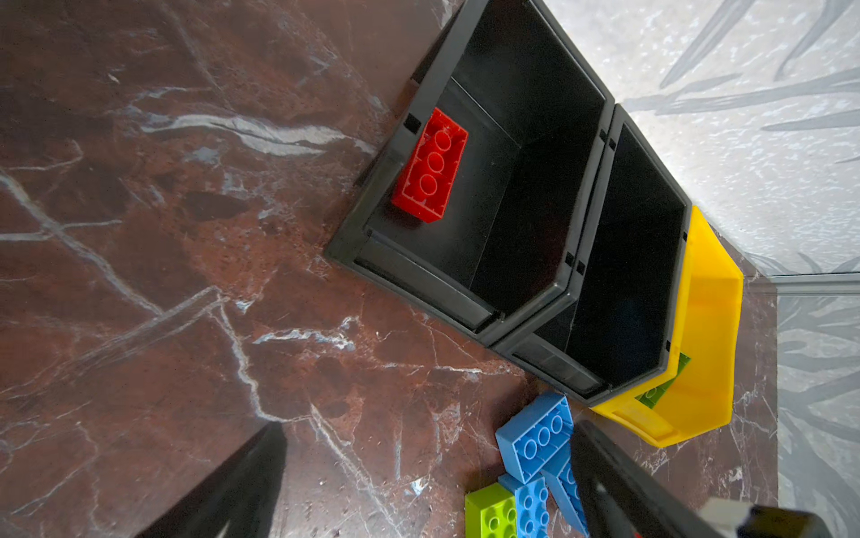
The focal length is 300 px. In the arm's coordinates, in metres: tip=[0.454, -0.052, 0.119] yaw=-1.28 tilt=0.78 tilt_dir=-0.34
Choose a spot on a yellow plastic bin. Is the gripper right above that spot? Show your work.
Yellow plastic bin: pixel (694, 406)
Going straight down, the gripper lands at: (342, 377)
Offset right in the picture ≈ 0.316 m
Offset up in the picture ≈ -0.046 m
Picture right, in the arm's axes = (cos(yaw), sin(yaw)) = (cos(-1.28), sin(-1.28)) = (0.287, -0.958)
Picture up, in the arm's axes = (-sin(yaw), cos(yaw)) = (0.958, 0.287)
Move = offset right × picture right + offset up × picture up = 0.316 × (0.287, -0.958) + (-0.046) × (0.958, 0.287) = (0.047, -0.316) m
Target = tip + move = (0.454, -0.052) + (0.047, -0.316) = (0.501, -0.368) m
Distance to move = √(0.047² + (-0.316)²) = 0.319 m
Lined up (within 0.02 m)? 0.319 ≥ 0.02, so no
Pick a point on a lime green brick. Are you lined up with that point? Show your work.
Lime green brick: pixel (491, 507)
Going straight down, the gripper lands at: (342, 377)
Offset right in the picture ≈ 0.101 m
Offset up in the picture ≈ -0.088 m
Picture right, in the arm's axes = (cos(yaw), sin(yaw)) = (cos(-1.28), sin(-1.28)) = (0.287, -0.958)
Picture up, in the arm's axes = (-sin(yaw), cos(yaw)) = (0.958, 0.287)
Move = offset right × picture right + offset up × picture up = 0.101 × (0.287, -0.958) + (-0.088) × (0.958, 0.287) = (-0.055, -0.122) m
Target = tip + move = (0.454, -0.052) + (-0.055, -0.122) = (0.399, -0.174) m
Distance to move = √((-0.055)² + (-0.122)²) = 0.134 m
Lined up (within 0.02 m)? 0.134 ≥ 0.02, so no
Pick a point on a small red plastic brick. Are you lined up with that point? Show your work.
Small red plastic brick: pixel (425, 182)
Going straight down, the gripper lands at: (342, 377)
Offset right in the picture ≈ 0.043 m
Offset up in the picture ≈ 0.117 m
Picture right, in the arm's axes = (cos(yaw), sin(yaw)) = (cos(-1.28), sin(-1.28)) = (0.287, -0.958)
Picture up, in the arm's axes = (-sin(yaw), cos(yaw)) = (0.958, 0.287)
Move = offset right × picture right + offset up × picture up = 0.043 × (0.287, -0.958) + 0.117 × (0.958, 0.287) = (0.124, -0.008) m
Target = tip + move = (0.454, -0.052) + (0.124, -0.008) = (0.578, -0.060) m
Distance to move = √(0.124² + (-0.008)²) = 0.124 m
Lined up (within 0.02 m)? 0.124 ≥ 0.02, so no
